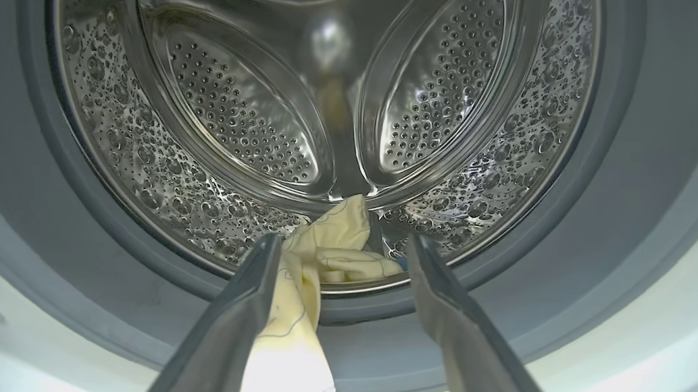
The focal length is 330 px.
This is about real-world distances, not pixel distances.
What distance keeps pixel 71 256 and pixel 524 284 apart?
9.58 inches

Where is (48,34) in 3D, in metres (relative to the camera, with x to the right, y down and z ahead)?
(-0.138, -0.075, 0.142)

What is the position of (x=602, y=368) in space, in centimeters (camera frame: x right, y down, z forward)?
(15.2, 10.4, 19.6)

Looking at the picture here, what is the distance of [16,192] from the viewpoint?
0.441 ft

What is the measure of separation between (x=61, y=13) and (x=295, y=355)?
22.1cm

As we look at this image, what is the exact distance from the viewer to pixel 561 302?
0.172 m

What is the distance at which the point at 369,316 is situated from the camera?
0.244m

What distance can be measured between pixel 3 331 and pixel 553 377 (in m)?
0.324

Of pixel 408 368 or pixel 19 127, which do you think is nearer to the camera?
pixel 19 127

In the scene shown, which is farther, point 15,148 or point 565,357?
point 565,357

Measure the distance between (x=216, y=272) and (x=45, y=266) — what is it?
0.362 ft

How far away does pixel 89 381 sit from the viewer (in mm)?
204

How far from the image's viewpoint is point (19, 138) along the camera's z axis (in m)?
0.134

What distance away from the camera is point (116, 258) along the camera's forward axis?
7.19 inches

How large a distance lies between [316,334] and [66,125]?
0.186m

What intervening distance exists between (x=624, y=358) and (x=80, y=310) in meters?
0.301

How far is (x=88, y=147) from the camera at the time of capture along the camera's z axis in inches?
7.09

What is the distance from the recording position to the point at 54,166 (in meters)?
0.154

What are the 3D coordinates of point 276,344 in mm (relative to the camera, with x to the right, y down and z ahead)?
(-45, 93, 206)

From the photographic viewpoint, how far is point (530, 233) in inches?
8.05

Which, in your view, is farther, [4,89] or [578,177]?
[578,177]
